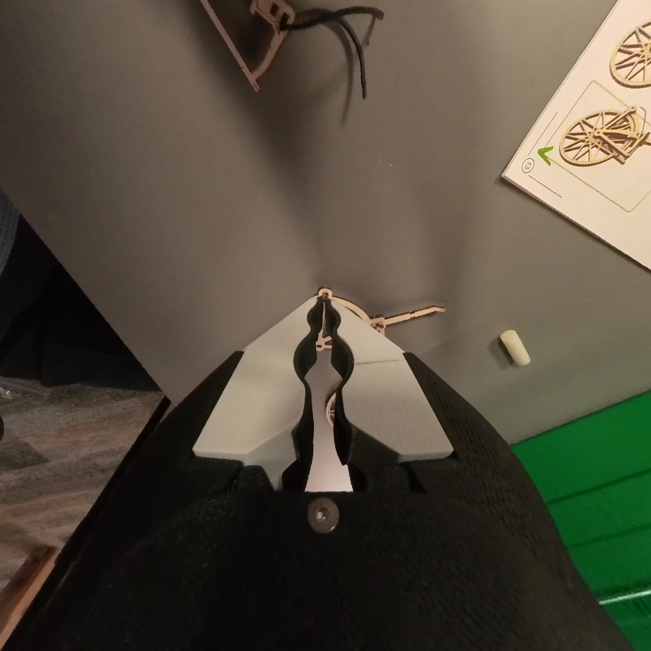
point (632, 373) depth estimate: 0.205 meters.
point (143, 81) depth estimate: 0.115 meters.
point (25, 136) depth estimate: 0.123 meters.
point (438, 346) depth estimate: 0.188 meters.
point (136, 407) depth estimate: 1.132 meters.
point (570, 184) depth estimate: 0.139 meters.
